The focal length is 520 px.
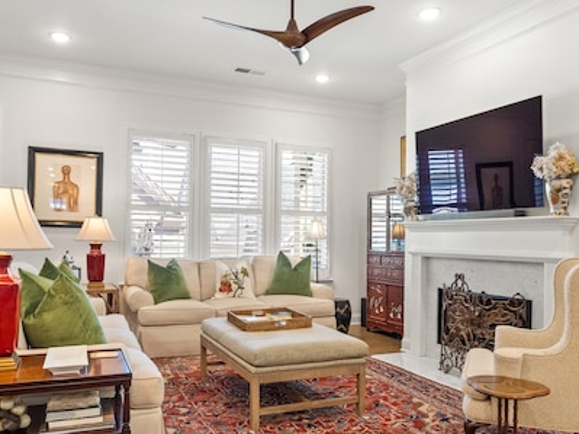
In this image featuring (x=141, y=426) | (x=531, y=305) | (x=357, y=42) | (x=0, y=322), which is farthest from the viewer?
(x=357, y=42)

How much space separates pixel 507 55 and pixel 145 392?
3.83 meters

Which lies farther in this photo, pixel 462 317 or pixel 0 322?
pixel 462 317

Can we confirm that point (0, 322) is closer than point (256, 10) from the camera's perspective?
Yes

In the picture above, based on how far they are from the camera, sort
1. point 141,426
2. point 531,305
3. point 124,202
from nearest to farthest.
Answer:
point 141,426, point 531,305, point 124,202

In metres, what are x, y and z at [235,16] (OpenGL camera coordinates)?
(-0.46, 1.69, -4.48)

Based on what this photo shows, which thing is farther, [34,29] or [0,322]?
[34,29]

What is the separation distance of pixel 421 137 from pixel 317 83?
1.83 meters

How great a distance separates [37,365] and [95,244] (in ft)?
11.4

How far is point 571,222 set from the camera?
369 centimetres

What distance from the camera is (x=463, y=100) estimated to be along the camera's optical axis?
4.79 m

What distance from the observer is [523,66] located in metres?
4.24

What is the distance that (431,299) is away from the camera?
511 cm

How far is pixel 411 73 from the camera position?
551cm

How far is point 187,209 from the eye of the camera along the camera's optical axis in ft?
20.6

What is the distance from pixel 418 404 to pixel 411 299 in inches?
67.8

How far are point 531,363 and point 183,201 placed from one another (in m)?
4.53

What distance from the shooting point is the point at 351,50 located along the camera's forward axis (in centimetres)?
519

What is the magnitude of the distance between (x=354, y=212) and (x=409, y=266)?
2011 mm

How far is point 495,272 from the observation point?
4.45m

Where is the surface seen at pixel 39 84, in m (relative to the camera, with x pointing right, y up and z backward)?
(-2.69, 1.42, -5.64)

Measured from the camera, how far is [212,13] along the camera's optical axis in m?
4.45

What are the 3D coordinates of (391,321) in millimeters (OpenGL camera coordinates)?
(1188, -1227, -6038)
